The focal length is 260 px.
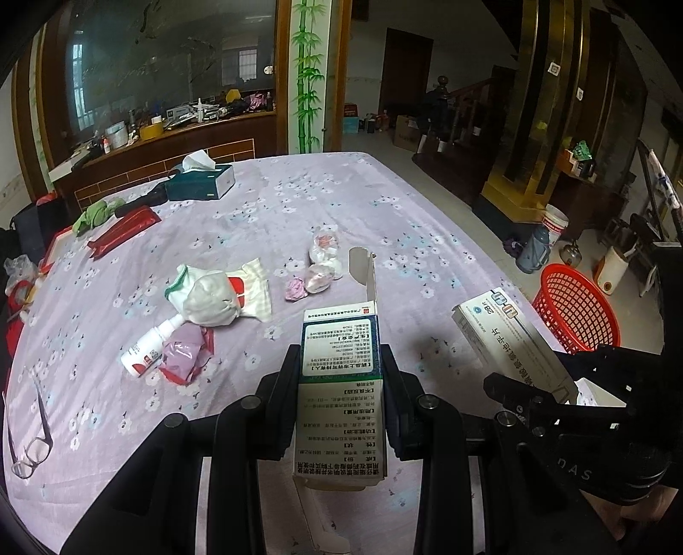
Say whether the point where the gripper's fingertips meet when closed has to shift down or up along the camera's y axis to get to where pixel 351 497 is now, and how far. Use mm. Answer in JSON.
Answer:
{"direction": "down", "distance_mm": 139}

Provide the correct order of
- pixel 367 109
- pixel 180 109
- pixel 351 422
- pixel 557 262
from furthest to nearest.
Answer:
pixel 367 109, pixel 557 262, pixel 180 109, pixel 351 422

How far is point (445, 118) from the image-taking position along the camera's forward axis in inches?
98.27

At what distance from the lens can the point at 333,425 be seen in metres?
0.09

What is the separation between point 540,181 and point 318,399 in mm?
2254

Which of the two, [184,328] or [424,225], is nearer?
[184,328]

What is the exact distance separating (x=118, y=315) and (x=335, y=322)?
347mm

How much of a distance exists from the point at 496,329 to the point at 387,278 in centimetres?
19.7

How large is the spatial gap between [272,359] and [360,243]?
0.23 m

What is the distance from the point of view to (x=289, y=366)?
0.10 m

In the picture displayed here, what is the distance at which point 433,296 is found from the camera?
1.079 ft

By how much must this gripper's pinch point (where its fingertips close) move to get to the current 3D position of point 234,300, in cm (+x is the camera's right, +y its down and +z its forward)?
(-10.4, -1.9, 11.3)

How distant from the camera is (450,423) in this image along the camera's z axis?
0.216ft

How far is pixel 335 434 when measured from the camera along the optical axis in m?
0.08

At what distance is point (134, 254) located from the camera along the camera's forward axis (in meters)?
0.36

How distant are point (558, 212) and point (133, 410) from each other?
2.81 m

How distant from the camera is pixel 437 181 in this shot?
2.59 metres

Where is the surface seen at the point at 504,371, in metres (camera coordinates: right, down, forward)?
(0.107, 0.056, 0.140)

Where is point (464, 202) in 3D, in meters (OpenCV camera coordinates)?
(1.204, -0.793, 2.259)

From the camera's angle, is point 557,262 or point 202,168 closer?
point 202,168

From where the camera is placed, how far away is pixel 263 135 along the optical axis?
0.95 metres

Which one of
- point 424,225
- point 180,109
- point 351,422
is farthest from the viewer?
point 180,109

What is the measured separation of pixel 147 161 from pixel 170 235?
760 millimetres

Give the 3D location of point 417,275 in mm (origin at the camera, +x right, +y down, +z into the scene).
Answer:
(108, -12, 357)

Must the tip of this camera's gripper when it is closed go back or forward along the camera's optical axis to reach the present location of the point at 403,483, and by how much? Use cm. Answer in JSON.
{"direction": "forward", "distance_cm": 4.1}

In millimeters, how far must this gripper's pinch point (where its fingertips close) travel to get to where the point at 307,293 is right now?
182

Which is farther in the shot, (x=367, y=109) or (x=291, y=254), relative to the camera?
(x=367, y=109)
